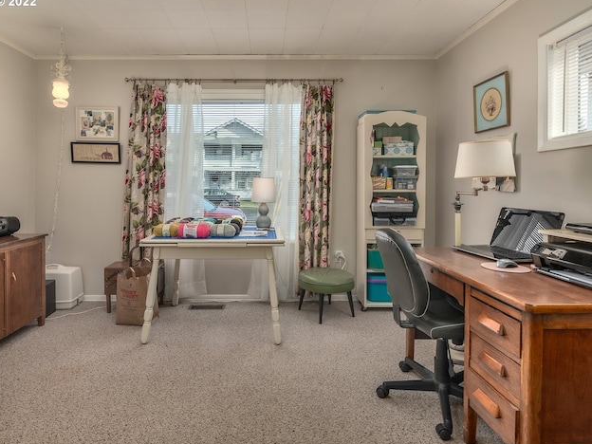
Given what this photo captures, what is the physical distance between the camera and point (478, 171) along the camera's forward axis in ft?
7.23

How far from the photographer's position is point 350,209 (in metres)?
3.93

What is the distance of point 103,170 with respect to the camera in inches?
151

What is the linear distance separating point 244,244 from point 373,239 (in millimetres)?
1436

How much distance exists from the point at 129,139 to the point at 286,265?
2.04m

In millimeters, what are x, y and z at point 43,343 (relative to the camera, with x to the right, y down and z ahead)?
(-1886, 910, 2778)

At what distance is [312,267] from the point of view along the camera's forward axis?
381cm

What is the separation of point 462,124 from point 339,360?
2325mm

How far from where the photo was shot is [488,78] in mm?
2913

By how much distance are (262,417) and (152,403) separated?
2.01 feet

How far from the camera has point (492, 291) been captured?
141cm

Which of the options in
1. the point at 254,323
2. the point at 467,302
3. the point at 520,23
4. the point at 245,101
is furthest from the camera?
the point at 245,101

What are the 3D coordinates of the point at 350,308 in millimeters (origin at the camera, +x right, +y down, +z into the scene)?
(518, 823, 3527)

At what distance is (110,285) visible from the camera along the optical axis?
345 centimetres

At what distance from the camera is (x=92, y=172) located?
12.6 ft

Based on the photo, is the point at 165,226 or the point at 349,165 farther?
the point at 349,165

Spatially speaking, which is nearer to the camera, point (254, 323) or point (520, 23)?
point (520, 23)

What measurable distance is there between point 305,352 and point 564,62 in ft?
8.16

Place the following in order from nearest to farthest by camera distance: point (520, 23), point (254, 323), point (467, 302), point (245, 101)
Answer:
point (467, 302) < point (520, 23) < point (254, 323) < point (245, 101)

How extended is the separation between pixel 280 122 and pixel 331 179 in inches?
30.7

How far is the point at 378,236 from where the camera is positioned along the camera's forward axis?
202cm

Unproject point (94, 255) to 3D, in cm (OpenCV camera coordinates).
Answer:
(-210, 35, 388)

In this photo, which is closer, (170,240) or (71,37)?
(170,240)
